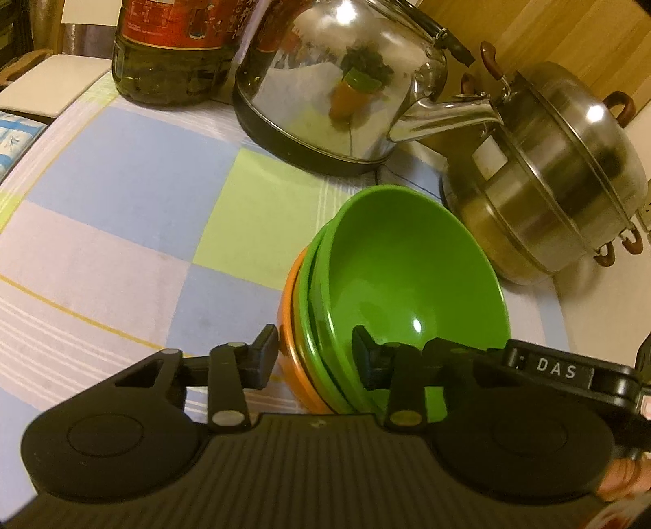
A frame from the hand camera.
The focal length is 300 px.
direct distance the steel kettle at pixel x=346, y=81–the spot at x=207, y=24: 15 centimeters
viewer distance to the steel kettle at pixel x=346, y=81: 26 centimeters
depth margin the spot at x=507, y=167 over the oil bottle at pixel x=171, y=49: 8 centimeters
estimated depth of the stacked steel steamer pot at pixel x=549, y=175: 26 centimeters
